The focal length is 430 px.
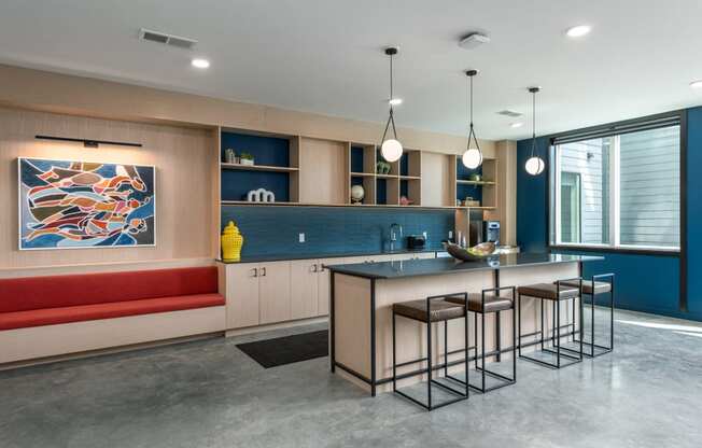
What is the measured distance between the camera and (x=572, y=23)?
3078 mm

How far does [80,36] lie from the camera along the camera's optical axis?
130 inches

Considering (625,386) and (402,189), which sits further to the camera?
(402,189)

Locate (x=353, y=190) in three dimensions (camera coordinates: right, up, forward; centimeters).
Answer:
(4, 48, 614)

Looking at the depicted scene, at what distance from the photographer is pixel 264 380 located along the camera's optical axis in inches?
136

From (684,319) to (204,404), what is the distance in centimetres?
576

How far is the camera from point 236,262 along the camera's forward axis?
4773 millimetres

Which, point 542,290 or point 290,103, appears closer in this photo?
point 542,290

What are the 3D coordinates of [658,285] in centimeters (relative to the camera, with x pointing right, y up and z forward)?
(405, -82, 569)

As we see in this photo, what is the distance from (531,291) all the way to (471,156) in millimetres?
1441

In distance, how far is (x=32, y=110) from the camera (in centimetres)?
419

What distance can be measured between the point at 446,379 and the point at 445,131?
437 cm

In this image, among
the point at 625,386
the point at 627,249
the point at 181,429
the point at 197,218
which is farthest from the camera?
the point at 627,249

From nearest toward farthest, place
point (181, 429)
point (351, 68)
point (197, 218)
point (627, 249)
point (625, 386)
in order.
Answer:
point (181, 429) → point (625, 386) → point (351, 68) → point (197, 218) → point (627, 249)

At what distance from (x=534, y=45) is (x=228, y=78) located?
2797 millimetres

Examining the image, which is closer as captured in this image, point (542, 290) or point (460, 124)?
point (542, 290)

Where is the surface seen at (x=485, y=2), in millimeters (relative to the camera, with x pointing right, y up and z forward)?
(866, 1429, 2793)

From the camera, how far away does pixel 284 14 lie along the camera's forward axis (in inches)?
116

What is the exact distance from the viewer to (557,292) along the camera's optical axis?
3680 mm

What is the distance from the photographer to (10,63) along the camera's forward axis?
12.5ft

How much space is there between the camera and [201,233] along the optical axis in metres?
5.14

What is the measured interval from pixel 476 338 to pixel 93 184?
158 inches

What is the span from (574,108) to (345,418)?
15.5 feet
